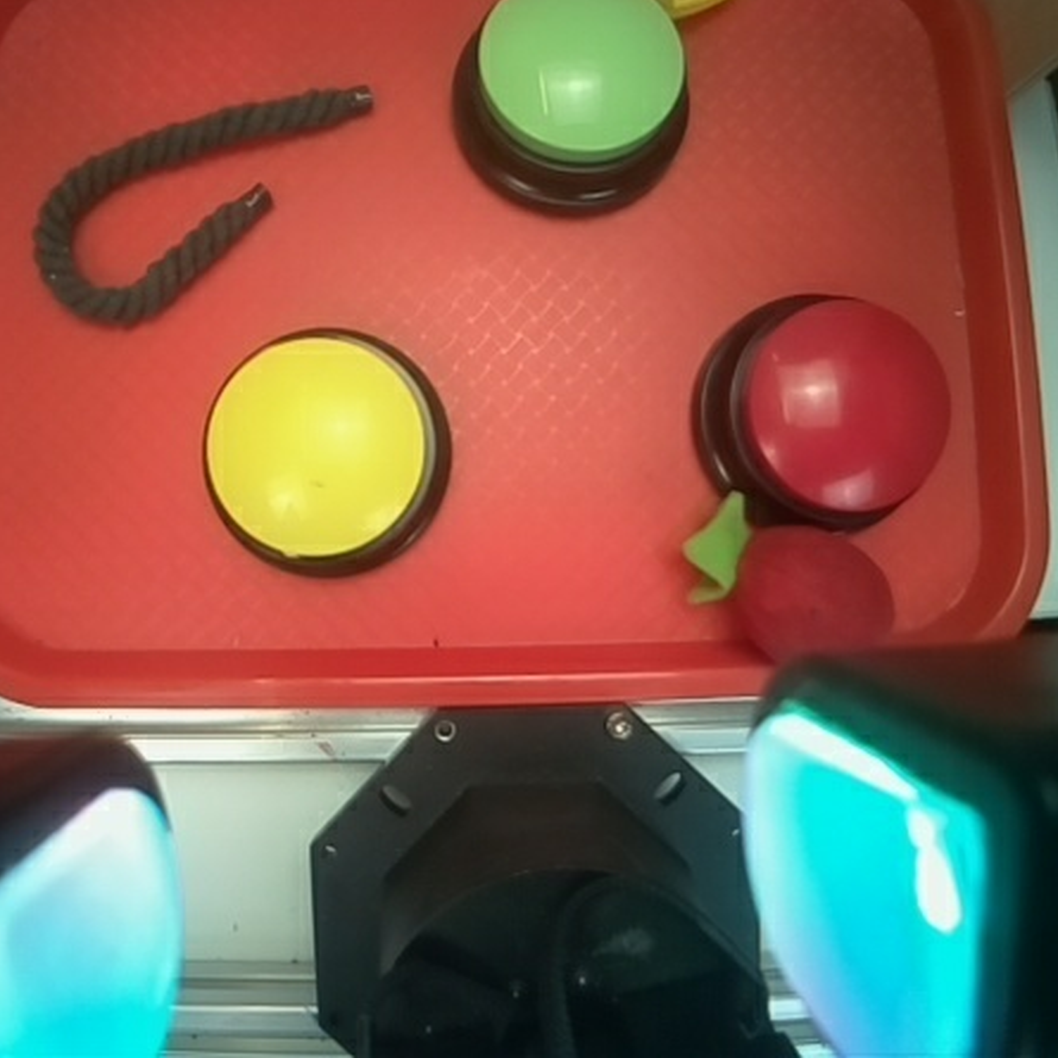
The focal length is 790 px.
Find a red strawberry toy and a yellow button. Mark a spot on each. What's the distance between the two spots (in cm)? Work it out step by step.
Red strawberry toy: at (814, 590), depth ≈ 24.8 cm
Yellow button: at (324, 443), depth ≈ 24.9 cm
Difference across the image ≈ 16.3 cm
Depth difference = 24.9 − 24.8 = 0.1 cm
Total distance = √(difference across the image² + depth difference²) = √(16.3² + 0.1²) = 16.3 cm
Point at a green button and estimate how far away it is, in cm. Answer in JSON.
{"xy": [578, 77], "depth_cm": 25.9}
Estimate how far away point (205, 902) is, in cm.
27.4
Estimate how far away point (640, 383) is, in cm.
28.9
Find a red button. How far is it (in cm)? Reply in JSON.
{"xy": [845, 402], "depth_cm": 24.7}
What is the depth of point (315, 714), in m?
0.278
